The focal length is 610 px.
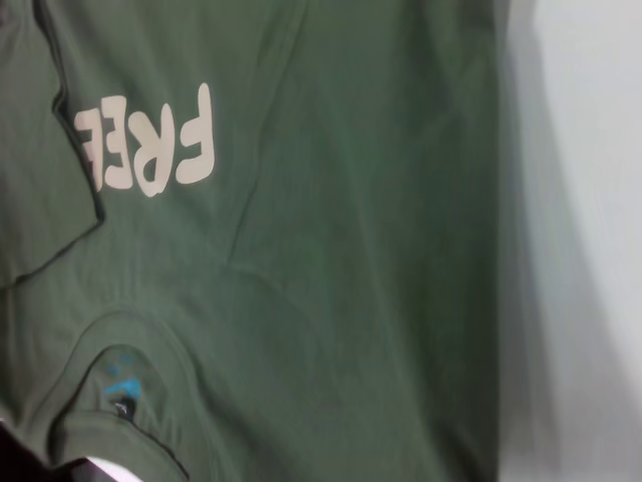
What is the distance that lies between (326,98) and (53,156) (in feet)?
0.866

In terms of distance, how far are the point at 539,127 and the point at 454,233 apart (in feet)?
0.146

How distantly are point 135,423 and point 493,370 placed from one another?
22.4 cm

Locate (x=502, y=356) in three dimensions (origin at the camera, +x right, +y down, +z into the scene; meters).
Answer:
(0.060, 0.039, 0.208)

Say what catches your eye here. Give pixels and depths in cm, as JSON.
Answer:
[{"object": "shirt", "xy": [301, 250], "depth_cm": 25.6}]

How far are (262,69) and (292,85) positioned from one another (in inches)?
0.89

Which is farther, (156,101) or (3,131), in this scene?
(3,131)

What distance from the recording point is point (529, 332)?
7.89 inches

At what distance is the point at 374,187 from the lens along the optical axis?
0.737ft

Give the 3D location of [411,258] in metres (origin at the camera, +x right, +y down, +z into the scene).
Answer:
(0.030, 0.006, 0.217)

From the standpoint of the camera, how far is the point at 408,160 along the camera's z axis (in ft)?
0.712

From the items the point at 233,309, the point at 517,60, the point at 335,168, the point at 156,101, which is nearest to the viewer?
the point at 517,60

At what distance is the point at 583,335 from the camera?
7.44 inches

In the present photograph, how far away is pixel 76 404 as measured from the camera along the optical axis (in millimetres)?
400

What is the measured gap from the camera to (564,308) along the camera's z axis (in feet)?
0.632

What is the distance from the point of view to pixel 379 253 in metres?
0.224

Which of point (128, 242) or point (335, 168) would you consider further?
point (128, 242)

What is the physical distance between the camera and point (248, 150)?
0.278 m
